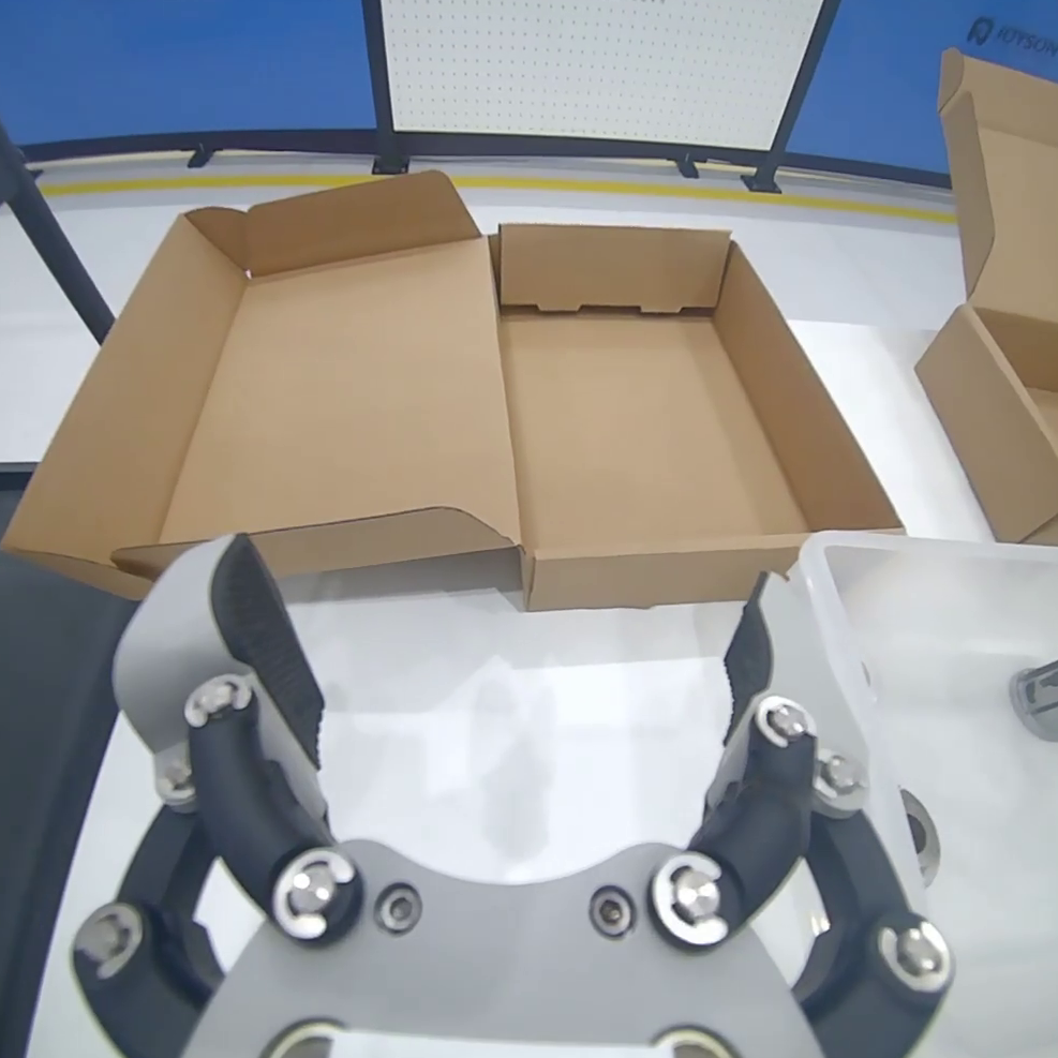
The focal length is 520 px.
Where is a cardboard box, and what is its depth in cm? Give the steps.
Location: (311, 372)
Edges: (87, 377), (829, 401)
Span in pixels = sqrt((829 - 87)^2 + (401 - 377)^2) = 742 px
Physical span ≈ 45.9 cm
Distance = focal length * physical span / span in pixels = 520 * 45.9 / 742 = 32.2 cm
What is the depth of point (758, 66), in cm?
135.2
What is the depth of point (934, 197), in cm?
155.6
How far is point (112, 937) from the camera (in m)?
0.066
